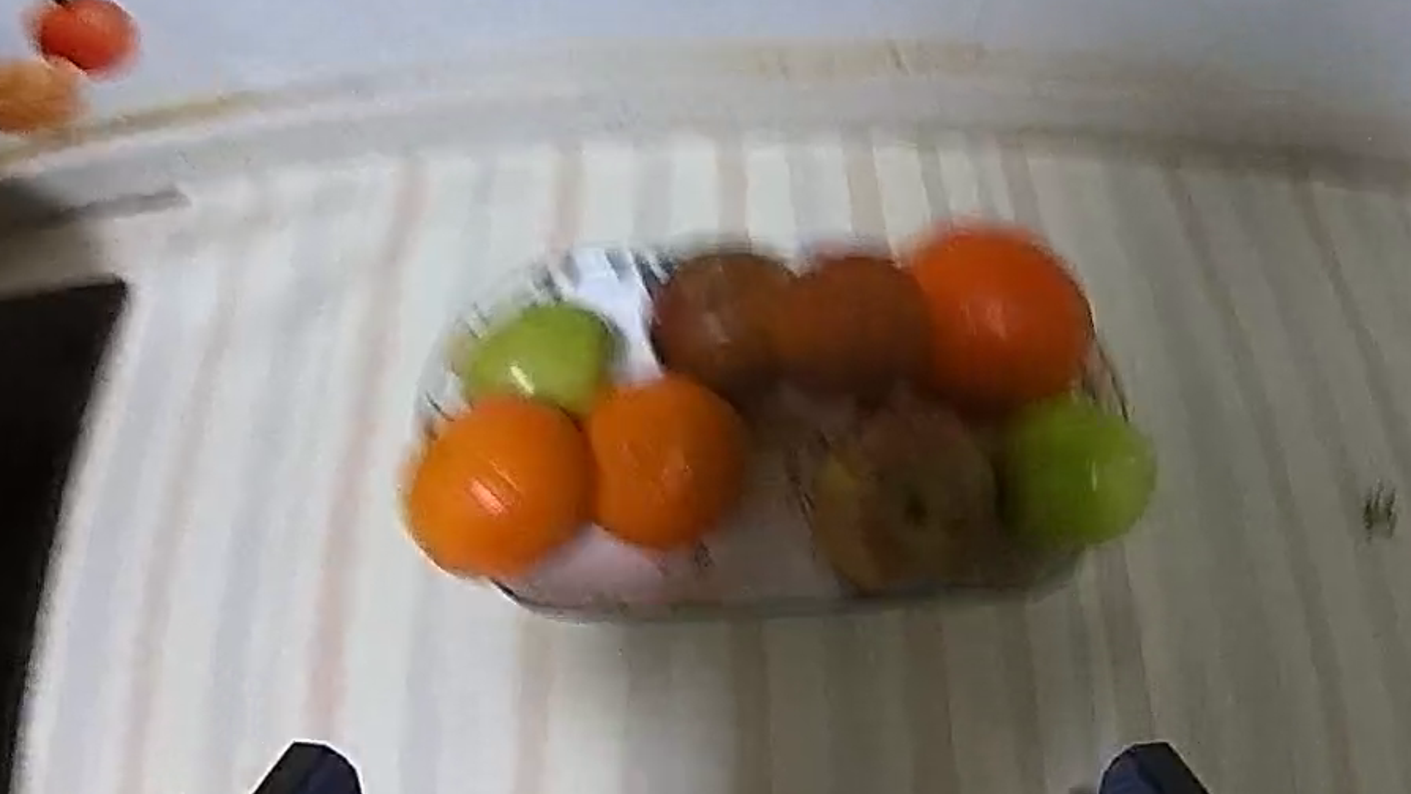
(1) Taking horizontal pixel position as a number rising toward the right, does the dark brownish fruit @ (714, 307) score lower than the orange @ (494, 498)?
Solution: no
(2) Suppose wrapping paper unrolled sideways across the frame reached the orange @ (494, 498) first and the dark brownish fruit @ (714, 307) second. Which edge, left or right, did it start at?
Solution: left
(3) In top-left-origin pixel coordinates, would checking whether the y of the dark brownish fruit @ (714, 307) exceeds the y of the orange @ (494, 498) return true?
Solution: no
